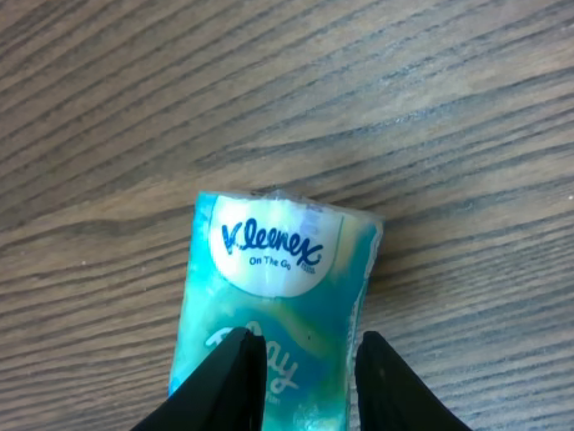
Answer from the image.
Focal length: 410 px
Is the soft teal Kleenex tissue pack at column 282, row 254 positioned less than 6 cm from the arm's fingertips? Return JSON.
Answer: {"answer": true}
